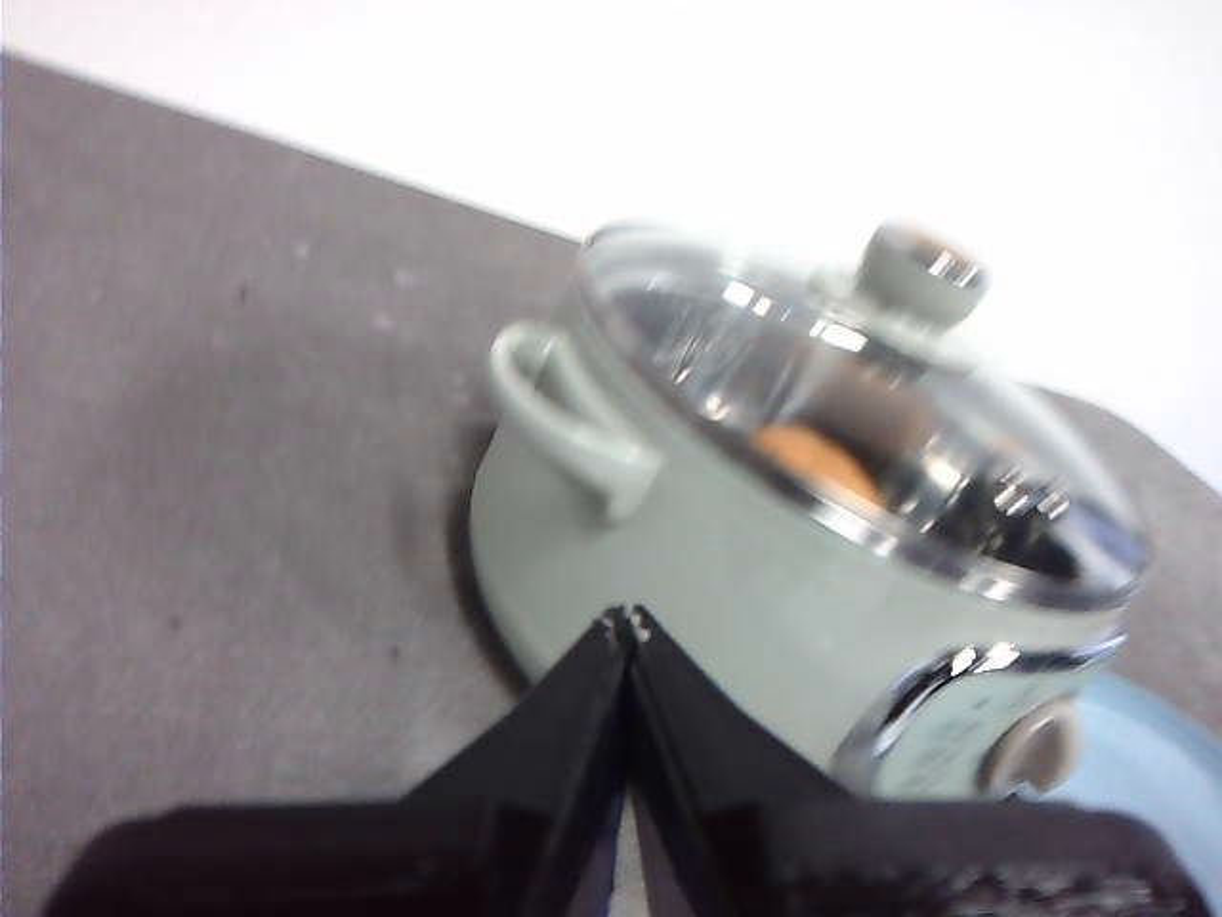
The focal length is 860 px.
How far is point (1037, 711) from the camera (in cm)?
27.0
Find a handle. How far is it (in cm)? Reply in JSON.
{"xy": [579, 430], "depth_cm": 25.0}
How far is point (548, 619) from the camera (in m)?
0.296
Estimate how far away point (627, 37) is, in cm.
73.4
